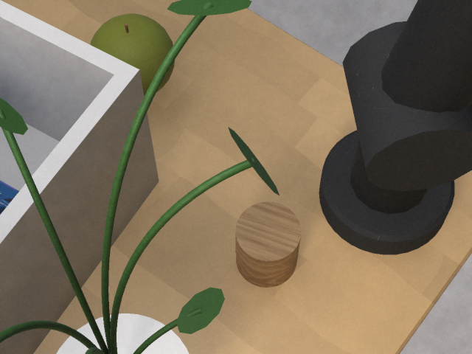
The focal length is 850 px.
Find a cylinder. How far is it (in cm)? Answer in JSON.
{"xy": [267, 244], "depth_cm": 67.2}
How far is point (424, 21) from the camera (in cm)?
52.8
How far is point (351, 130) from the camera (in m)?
0.790
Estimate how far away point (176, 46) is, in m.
0.377
